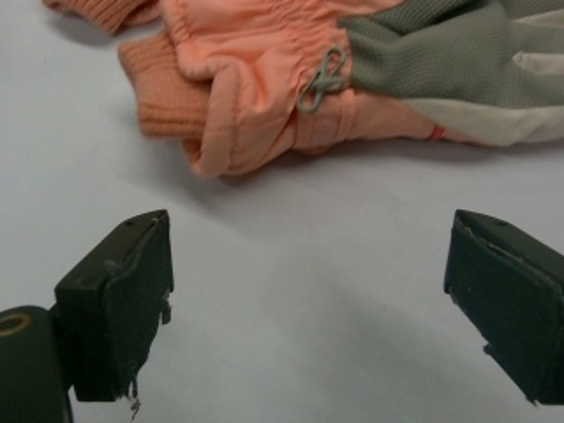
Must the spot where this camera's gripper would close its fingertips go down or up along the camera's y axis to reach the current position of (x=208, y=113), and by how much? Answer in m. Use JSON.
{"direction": "up", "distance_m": 0.042}

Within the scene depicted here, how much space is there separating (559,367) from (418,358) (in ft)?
0.24

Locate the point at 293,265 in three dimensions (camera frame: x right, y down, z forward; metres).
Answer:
(0.004, 0.021, 0.151)

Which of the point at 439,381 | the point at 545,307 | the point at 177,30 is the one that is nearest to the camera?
the point at 545,307

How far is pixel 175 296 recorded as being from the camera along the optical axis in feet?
0.48

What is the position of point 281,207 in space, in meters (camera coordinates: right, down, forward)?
(0.000, -0.002, 0.163)

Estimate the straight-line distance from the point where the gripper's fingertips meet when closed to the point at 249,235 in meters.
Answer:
0.05

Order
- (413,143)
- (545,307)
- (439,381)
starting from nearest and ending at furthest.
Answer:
(545,307), (439,381), (413,143)

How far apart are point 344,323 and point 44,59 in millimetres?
214

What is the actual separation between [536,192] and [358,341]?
0.335 feet

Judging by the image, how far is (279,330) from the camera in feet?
0.46

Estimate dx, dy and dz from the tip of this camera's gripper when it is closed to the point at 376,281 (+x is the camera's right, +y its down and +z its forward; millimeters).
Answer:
(29, 20, 35)

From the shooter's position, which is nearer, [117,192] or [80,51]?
[117,192]

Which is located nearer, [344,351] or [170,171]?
[344,351]

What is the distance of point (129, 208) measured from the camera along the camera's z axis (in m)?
0.16

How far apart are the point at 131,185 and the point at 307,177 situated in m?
0.08

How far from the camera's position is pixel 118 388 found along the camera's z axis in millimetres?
68

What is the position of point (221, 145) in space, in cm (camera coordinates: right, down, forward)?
(-2.3, -2.5, 14.3)

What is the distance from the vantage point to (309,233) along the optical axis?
0.16 meters

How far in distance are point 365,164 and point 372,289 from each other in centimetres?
5.8

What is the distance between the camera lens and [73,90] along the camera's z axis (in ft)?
0.66

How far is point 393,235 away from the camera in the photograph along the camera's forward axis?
6.16 inches

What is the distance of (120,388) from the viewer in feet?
0.22

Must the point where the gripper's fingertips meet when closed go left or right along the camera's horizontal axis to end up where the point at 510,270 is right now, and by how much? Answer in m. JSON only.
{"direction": "right", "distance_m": 0.037}

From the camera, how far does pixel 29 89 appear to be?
0.659ft

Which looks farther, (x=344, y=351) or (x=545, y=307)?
(x=344, y=351)
